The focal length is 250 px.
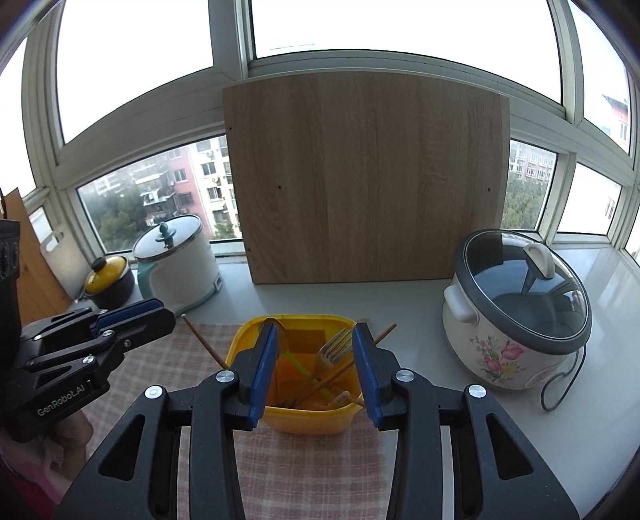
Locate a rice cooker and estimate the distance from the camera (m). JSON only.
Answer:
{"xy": [516, 312], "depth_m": 0.221}

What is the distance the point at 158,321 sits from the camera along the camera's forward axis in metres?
0.13

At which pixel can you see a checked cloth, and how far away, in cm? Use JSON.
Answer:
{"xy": [303, 464], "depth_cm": 24.1}

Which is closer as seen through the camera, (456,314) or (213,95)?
(456,314)

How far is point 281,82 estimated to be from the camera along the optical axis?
1.069 ft

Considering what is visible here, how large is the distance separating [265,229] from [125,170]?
480 millimetres

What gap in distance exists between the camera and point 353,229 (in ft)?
1.49

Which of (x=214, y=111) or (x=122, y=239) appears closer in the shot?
(x=214, y=111)

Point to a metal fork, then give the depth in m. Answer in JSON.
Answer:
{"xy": [334, 346], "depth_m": 0.256}

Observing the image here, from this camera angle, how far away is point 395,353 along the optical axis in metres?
0.37

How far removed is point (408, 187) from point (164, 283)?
48.8 centimetres

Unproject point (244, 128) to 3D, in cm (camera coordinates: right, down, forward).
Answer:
(-12.4, -24.1, 37.1)

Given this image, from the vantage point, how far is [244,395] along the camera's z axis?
71 mm

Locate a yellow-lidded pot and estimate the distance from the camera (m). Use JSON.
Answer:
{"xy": [107, 280], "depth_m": 0.451}

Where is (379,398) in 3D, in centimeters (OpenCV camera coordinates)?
(2.1, 4.3, 7.0)

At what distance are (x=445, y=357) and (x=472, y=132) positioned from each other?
40.3cm

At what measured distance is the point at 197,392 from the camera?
67 mm

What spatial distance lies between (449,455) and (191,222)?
62.0 centimetres

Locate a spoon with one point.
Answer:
(277, 326)

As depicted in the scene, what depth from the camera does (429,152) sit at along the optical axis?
1.206 ft

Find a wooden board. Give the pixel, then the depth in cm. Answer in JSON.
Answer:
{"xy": [364, 180], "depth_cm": 40.6}

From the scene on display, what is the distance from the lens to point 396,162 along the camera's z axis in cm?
38.5

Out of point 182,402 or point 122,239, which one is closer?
point 182,402
